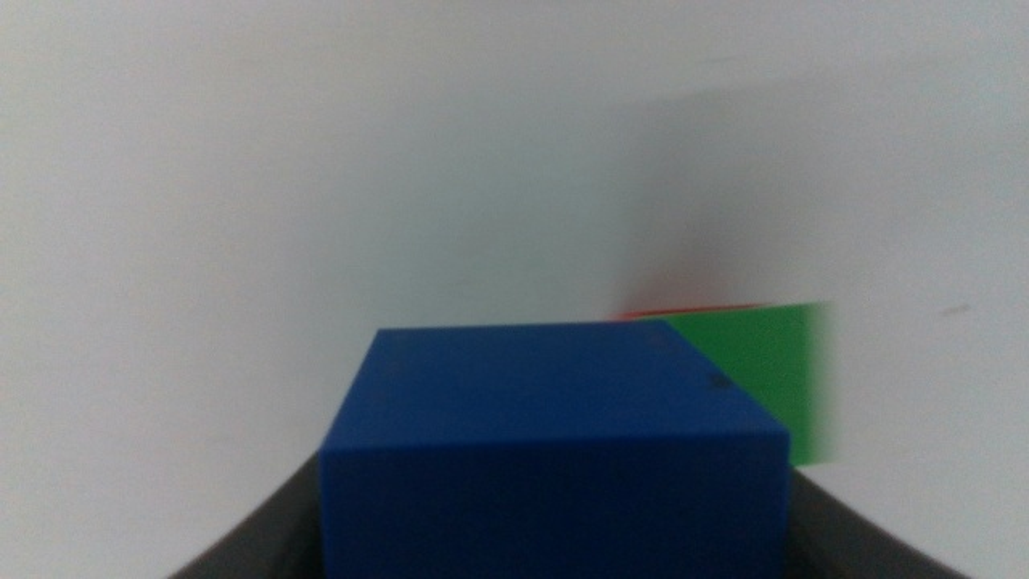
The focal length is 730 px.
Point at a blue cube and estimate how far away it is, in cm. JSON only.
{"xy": [552, 449], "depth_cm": 9.3}
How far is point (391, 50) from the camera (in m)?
0.326
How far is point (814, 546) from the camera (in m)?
0.079
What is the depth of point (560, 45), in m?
0.328
